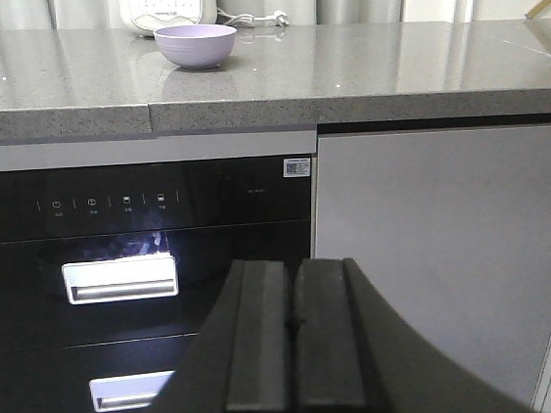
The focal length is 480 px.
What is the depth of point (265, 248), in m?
0.759
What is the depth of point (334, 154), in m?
0.703
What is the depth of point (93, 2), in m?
1.169
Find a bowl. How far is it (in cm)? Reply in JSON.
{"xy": [194, 46], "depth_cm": 75.0}
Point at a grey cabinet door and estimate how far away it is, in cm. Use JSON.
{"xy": [449, 251], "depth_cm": 80.6}
